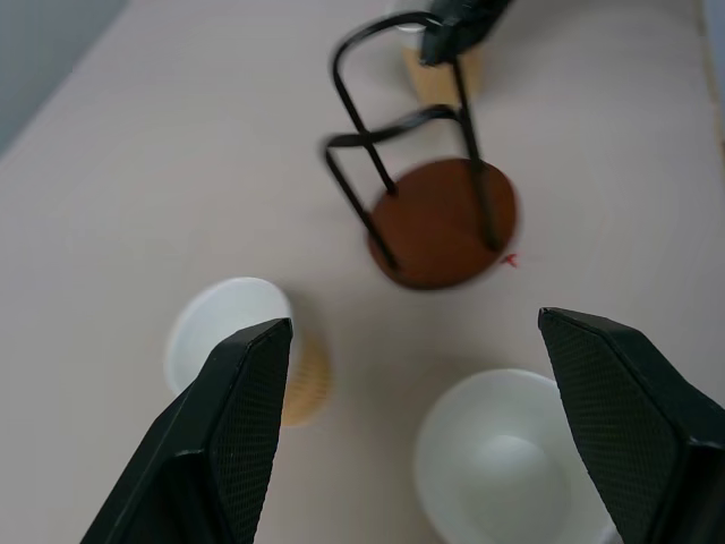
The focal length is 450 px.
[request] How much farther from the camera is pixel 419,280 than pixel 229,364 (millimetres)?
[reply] about 216mm
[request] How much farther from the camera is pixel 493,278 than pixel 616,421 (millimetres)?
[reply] about 211mm
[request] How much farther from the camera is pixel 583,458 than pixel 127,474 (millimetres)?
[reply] about 26mm
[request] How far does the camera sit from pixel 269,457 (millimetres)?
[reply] about 85mm
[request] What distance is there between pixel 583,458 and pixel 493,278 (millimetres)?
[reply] about 205mm
